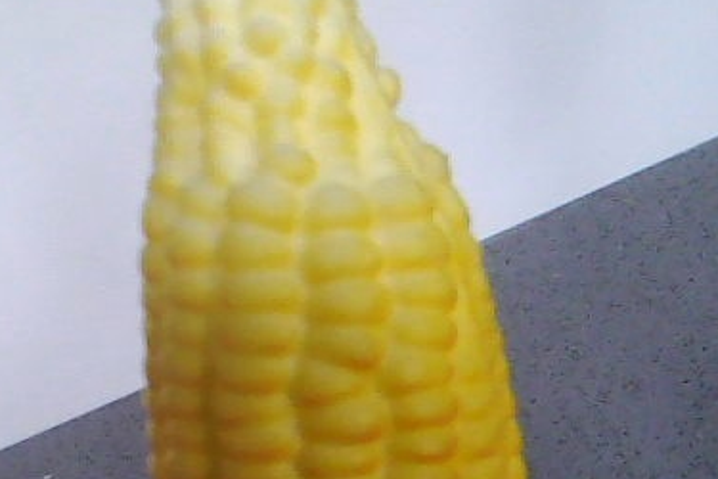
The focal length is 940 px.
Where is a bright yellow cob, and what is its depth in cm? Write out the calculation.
Location: (339, 472)
Endpoints: (153, 430), (510, 388)
Size in the image = √((510 - 153)² + (430 - 388)²) = 359 px
Actual size ≈ 3.8 cm
Distance from the camera = focal length × actual size / size in the image = 940 × 3.8 / 359 = 9.9 cm
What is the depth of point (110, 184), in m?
0.48
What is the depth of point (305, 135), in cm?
9.2
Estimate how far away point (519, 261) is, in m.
0.58
